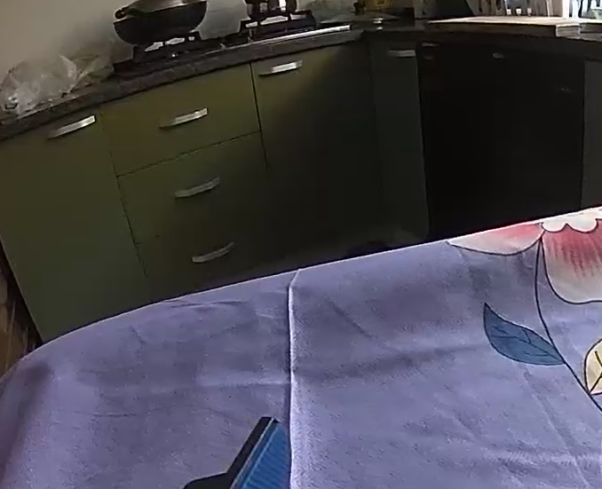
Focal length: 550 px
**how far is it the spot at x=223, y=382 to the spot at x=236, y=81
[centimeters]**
Approximately 146.0cm.

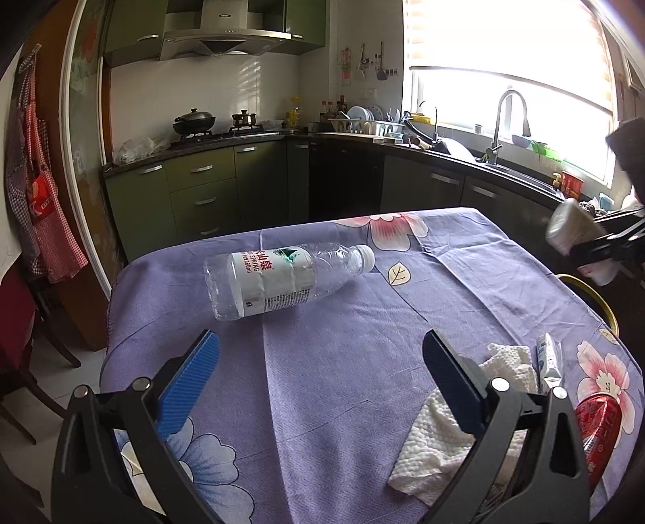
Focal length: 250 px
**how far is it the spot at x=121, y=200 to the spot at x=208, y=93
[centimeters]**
Approximately 111.3cm.

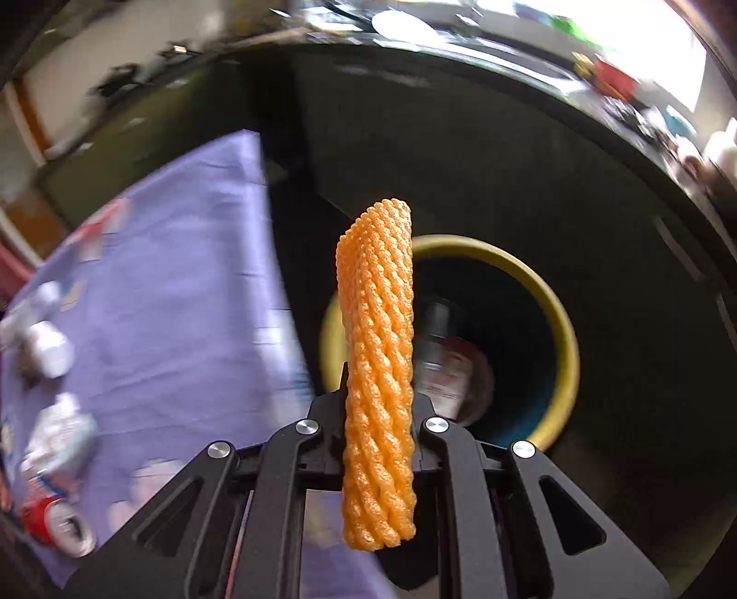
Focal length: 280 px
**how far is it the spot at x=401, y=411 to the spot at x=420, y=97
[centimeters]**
Approximately 62.4cm.

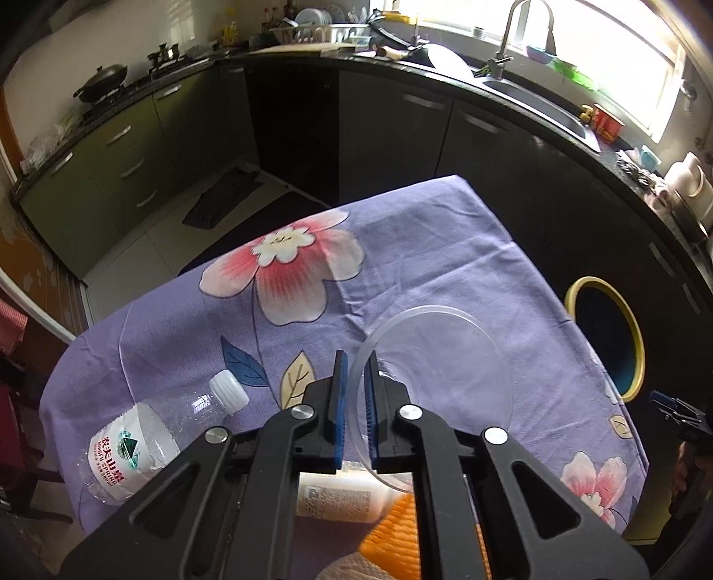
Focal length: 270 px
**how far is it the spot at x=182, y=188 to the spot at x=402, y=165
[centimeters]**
Approximately 130.0cm.

